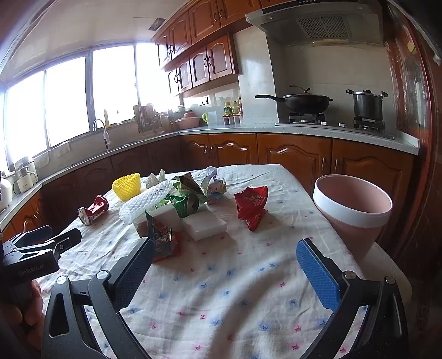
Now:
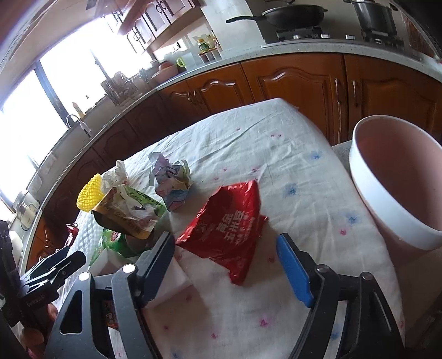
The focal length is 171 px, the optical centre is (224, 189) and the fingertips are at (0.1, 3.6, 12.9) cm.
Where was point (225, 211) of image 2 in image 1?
[251, 195]
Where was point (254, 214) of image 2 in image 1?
[265, 197]
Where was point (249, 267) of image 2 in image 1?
[258, 224]
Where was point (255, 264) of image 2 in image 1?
[261, 223]
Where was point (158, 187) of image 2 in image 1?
[210, 185]
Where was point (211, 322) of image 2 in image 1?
[237, 247]
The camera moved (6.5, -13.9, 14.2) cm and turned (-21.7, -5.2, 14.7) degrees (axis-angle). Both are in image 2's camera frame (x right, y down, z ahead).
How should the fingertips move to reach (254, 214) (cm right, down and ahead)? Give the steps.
Same point in image 1: (265, 197)
Lens distortion: small
Corrected for the turn = (265, 197) rotated by (21.7, 5.2, -14.7) degrees = (277, 116)
Disparity in y = 116 - 214 = -98 px
Pixels from centre = 116 - 189 = -73 px
Depth = (focal length * move down - pixels from centre * move ahead) / disparity = (171 * (-13.9) - (-73) * 14.2) / (-98) = (-2376.9 - (-1036.6)) / (-98) = -1340.3 / (-98) = 13.7 cm
Right of the camera = (x - centre x) * depth / focal length = (254 - 224) * 13.7 / 171 = 2.4 cm
Down from the camera = (y - centre y) * depth / focal length = (214 - 189) * 13.7 / 171 = 2.0 cm
Offset = (right, down, depth) - fingertips = (2.4, 2.0, 13.7) - (0.1, 3.6, 12.9) = (2.3, -1.6, 0.8) cm
Between the fingers? maybe
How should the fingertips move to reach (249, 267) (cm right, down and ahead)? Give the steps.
Same point in image 1: (258, 224)
Lens distortion: small
Corrected for the turn = (258, 224) rotated by (21.7, 5.2, -14.7) degrees = (274, 147)
Disparity in y = 147 - 267 = -120 px
Pixels from centre = 147 - 189 = -42 px
Depth = (focal length * move down - pixels from centre * move ahead) / disparity = (171 * (-13.9) - (-42) * 14.2) / (-120) = (-2376.9 - (-596.4)) / (-120) = -1780.5 / (-120) = 14.8 cm
Right of the camera ~ 2.4 cm
Down from the camera ~ 7.3 cm
Offset = (right, down, depth) - fingertips = (2.4, 7.3, 14.8) - (0.1, 3.6, 12.9) = (2.3, 3.7, 1.9) cm
Between the fingers? no
